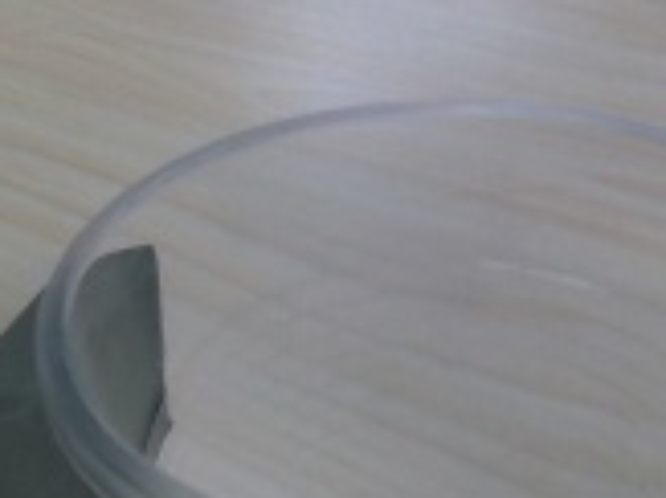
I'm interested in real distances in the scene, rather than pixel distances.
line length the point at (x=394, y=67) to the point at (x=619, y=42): 7 centimeters
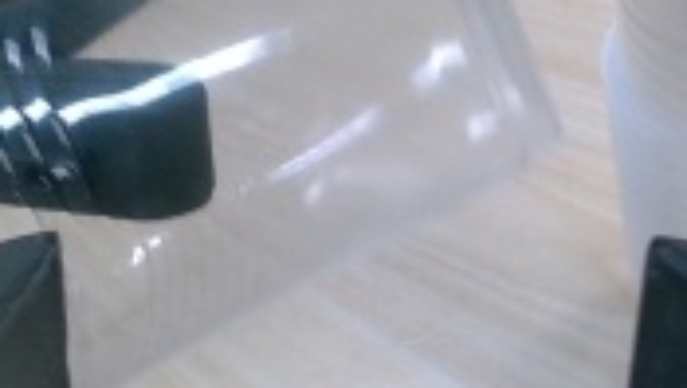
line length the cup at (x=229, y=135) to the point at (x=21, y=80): 3 centimeters
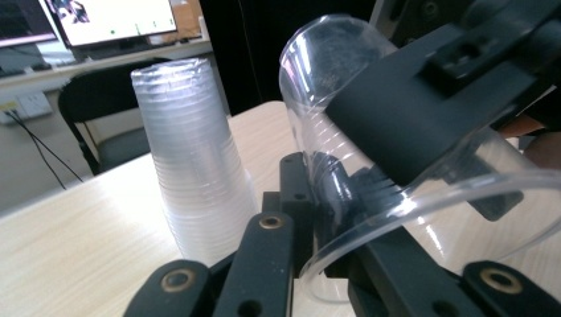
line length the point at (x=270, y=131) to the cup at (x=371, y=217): 49 centimeters
